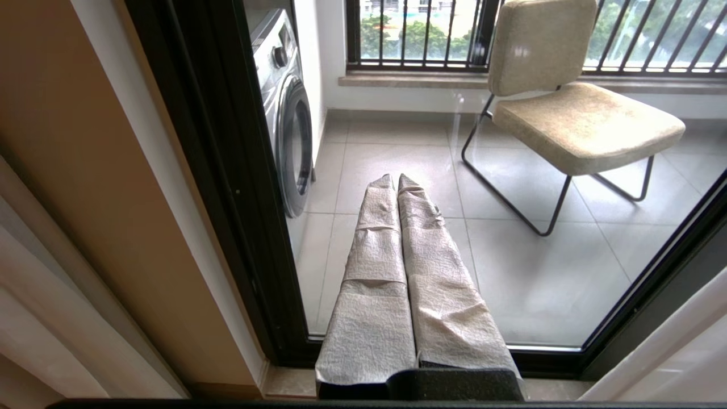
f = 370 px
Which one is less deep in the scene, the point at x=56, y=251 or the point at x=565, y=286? The point at x=56, y=251
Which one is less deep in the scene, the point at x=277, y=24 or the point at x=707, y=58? The point at x=277, y=24
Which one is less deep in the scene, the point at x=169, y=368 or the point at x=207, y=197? The point at x=207, y=197
